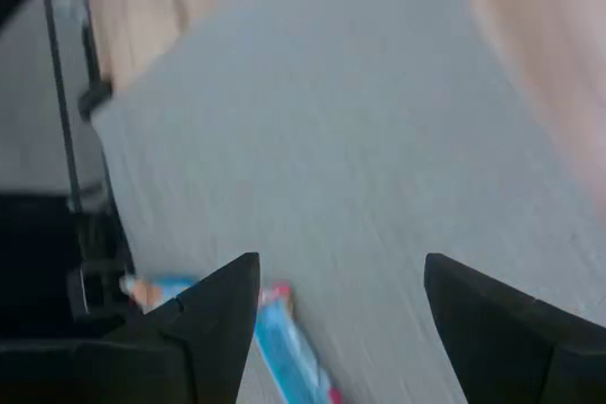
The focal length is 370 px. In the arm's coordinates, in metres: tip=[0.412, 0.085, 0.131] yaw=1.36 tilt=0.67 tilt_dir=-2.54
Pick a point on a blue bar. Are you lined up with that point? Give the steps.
Blue bar: pixel (284, 336)
Where the gripper would land if lowered straight down: (436, 249)
Error right in the image ≈ -0.106 m
Error up in the image ≈ -0.066 m
Image right, in the arm's axes = (cos(yaw), sin(yaw)) = (cos(1.36), sin(1.36)) = (0.209, 0.978)
Image up, in the arm's axes = (-sin(yaw), cos(yaw)) = (-0.978, 0.209)
Move = error right × image right + error up × image up = -0.106 × (0.209, 0.978) + (-0.066) × (-0.978, 0.209) = (0.042, -0.117) m
Goal = tip + move = (0.412, 0.085) + (0.042, -0.117) = (0.454, -0.032) m
Distance to move = √(0.042² + (-0.117)²) = 0.124 m
Lined up (within 0.02 m)? 0.124 ≥ 0.02, so no
